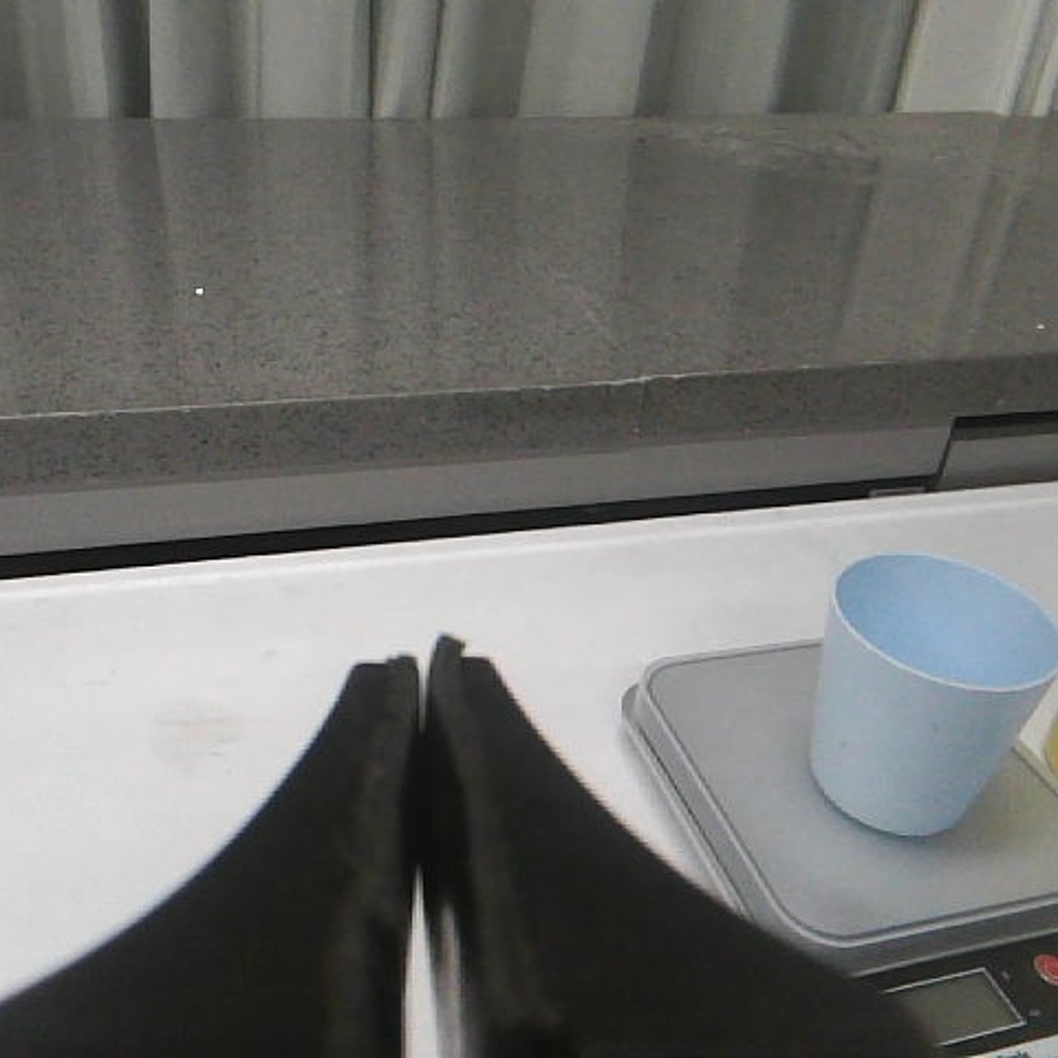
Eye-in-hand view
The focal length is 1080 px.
Which of the image's two halves, left or right, should you print if you want the cup out of the print?
Options: right | left
Answer:
left
After a vertical flip of this frame, where would the cup appear: right or left?
Options: right | left
Answer:
right
If the scale at (984, 924) gets towed away from the middle of the image, which side goes first, right or left?
Options: left | right
Answer:
right
Suppose the picture is rotated 270 degrees counterclockwise. Is the scale at (984, 924) then in the top or bottom half?
Options: top | bottom
Answer:
bottom
